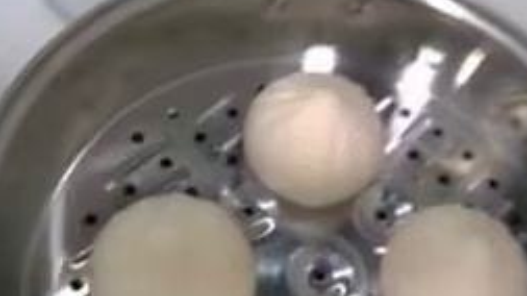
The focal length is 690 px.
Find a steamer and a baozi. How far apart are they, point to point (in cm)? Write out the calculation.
Steamer: pixel (7, 234), depth ≈ 29.2 cm
Baozi: pixel (169, 272), depth ≈ 29.4 cm
Gap across the image ≈ 7.0 cm
Depth gap = 29.4 − 29.2 = 0.2 cm
Total distance = √(gap across the image² + depth gap²) = √(7.0² + 0.2²) = 7.0 cm
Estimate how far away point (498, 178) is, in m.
0.395
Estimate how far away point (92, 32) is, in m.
0.311
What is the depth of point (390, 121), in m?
0.401
